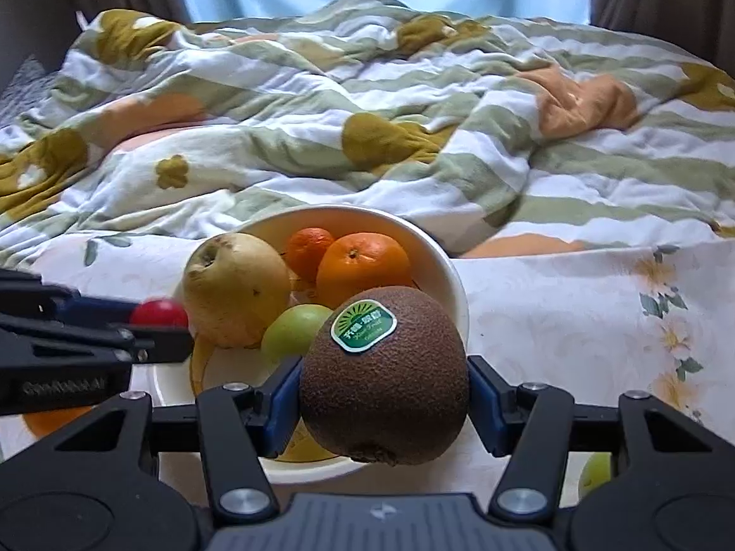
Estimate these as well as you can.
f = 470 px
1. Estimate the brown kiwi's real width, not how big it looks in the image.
Close to 4.4 cm.
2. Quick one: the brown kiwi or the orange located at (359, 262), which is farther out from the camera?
I'd go with the orange.
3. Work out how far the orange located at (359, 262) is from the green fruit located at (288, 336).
Around 6.2 cm.
